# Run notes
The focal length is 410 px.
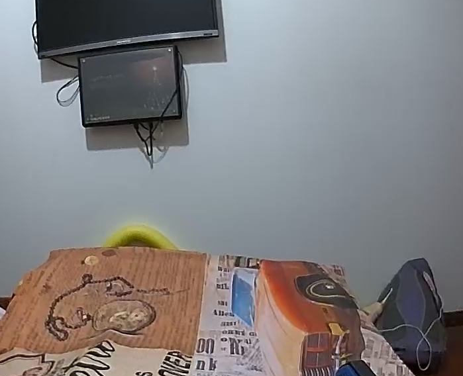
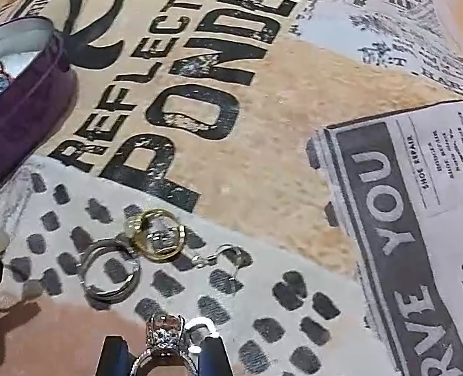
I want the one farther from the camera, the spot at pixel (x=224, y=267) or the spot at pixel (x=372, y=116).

the spot at pixel (x=372, y=116)

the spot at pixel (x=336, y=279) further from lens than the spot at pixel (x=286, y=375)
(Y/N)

Y

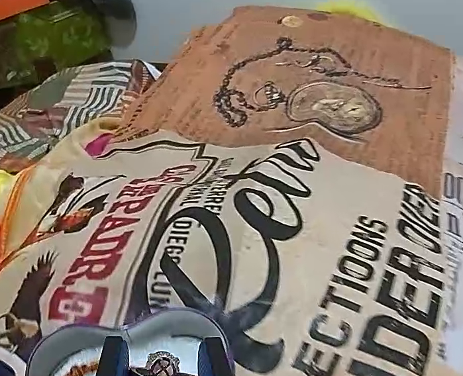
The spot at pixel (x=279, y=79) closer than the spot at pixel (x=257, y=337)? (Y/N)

N

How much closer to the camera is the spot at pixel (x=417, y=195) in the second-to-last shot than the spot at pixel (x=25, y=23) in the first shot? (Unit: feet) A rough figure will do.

5 ft

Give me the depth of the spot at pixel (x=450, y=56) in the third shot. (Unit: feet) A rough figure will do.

2 ft

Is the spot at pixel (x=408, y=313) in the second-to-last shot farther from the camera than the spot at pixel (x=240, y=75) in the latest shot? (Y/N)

N

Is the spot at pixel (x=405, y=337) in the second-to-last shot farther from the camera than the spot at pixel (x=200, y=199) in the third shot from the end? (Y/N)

N

